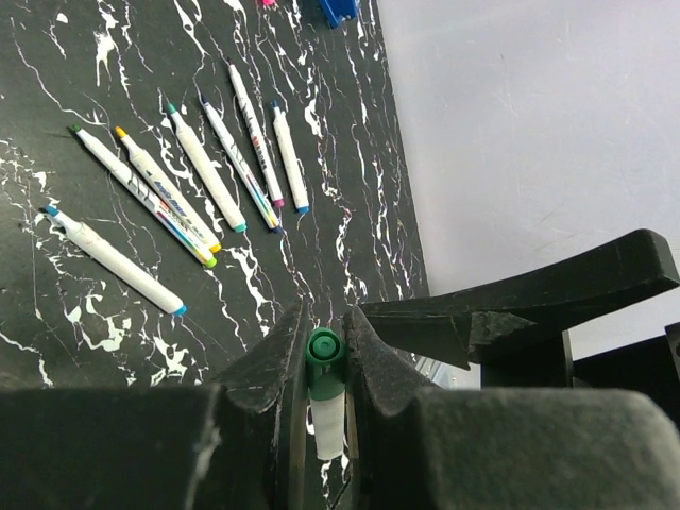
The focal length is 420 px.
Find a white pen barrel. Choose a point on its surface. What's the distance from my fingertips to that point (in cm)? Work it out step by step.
Where the fingertips would meet: pixel (327, 311), depth ≈ 14.9 cm
White pen barrel: pixel (86, 238), depth ≈ 24.5 cm
Forward = object depth - fingertip depth = 24.5 - 14.9 = 9.6 cm
Right of the fingertips ≈ -14.4 cm
Down from the fingertips ≈ -3.0 cm
Straight-line distance = √(forward² + right² + down²) = √(9.6² + (-14.4)² + (-3.0)²) = 17.6 cm
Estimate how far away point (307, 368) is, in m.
0.12
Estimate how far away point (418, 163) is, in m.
0.69
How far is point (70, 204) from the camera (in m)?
0.25
